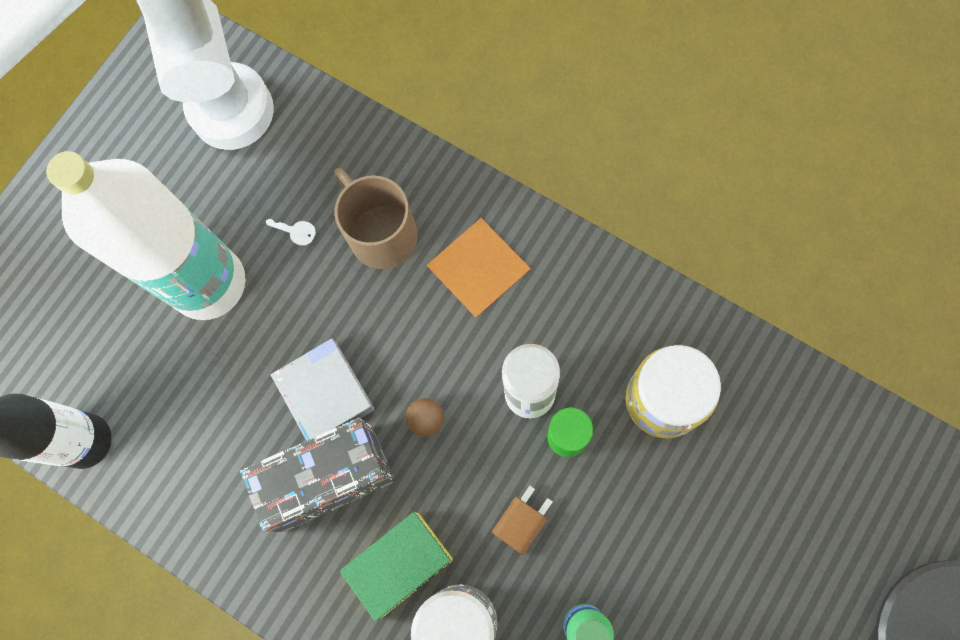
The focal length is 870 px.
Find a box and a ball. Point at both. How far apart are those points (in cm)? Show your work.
Box: pixel (322, 390), depth: about 91.6 cm
Ball: pixel (424, 417), depth: about 89.1 cm
Gap in the image plane: about 11.2 cm
Depth gap = 91.6 - 89.1 = 2.5 cm
Straight-line distance = sqrt(gap in the image plane^2 + depth gap^2) = sqrt(11.2^2 + 2.5^2) = 11.5 cm
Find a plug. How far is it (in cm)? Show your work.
Location: (521, 523)
Edges: (508, 508), (540, 529)
Span in pixels = sqrt((540 - 508)^2 + (529 - 508)^2) = 38 px
True span: about 3.8 cm
Depth = focal length * true span / span in pixels = 870 * 3.8 / 38 = 87.0 cm
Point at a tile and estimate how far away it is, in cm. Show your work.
Location: (478, 267)
Edges: (451, 291), (505, 243)
Span in pixels = sqrt((505 - 451)^2 + (291 - 243)^2) = 72 px
True span: about 8.1 cm
Depth = focal length * true span / span in pixels = 870 * 8.1 / 72 = 97.9 cm
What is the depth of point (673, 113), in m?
2.001
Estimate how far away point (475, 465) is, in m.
0.916
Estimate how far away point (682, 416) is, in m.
0.820
